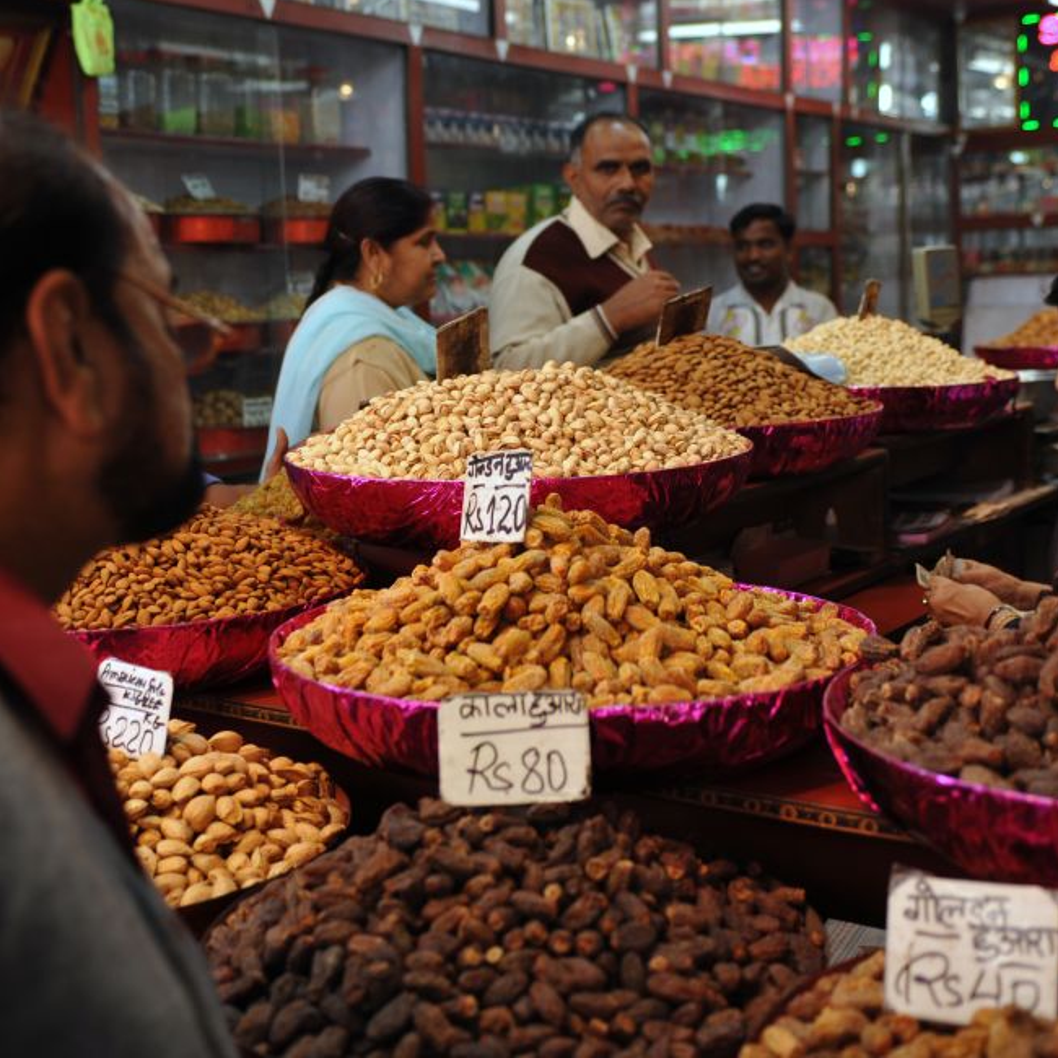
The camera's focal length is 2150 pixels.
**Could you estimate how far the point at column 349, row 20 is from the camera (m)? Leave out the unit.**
4.885

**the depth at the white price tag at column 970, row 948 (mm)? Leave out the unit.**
1840

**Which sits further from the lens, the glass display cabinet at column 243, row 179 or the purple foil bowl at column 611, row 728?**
glass display cabinet

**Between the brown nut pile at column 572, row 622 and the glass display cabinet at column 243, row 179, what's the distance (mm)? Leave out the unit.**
2923

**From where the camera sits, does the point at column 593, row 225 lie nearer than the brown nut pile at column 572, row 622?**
Nope

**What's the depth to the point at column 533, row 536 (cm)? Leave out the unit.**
227.0

